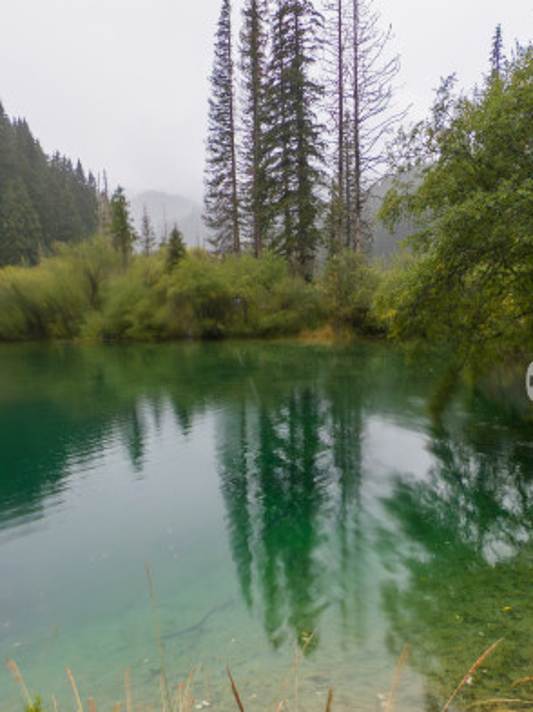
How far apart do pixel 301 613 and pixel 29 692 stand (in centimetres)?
207

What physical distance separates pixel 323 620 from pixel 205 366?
14.2 m

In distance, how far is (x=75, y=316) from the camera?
90.5 feet

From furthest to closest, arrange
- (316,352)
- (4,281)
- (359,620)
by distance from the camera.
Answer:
1. (4,281)
2. (316,352)
3. (359,620)

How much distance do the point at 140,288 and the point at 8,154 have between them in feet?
97.0

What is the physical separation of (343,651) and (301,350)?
17062 millimetres

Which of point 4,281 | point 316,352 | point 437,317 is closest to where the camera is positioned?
point 437,317

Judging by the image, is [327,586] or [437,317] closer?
[327,586]

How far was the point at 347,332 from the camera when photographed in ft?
75.0

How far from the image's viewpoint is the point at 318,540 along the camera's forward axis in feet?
18.6

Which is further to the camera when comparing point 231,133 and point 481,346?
point 231,133

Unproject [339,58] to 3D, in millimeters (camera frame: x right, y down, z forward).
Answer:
(3589, -13744, 24551)

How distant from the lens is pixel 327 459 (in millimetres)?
8408

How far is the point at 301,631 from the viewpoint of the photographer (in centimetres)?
401

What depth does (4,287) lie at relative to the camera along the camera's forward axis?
2656 centimetres

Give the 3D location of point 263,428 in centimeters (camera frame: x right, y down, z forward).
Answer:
(1, 151, 1032)

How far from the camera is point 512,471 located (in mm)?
7291

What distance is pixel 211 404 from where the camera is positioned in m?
12.5

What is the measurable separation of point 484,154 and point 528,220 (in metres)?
1.53

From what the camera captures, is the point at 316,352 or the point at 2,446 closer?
the point at 2,446

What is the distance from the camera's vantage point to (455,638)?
147 inches

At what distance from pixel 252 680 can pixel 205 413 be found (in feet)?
27.2

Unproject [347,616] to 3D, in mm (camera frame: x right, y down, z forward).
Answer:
(703, 2222, 4197)
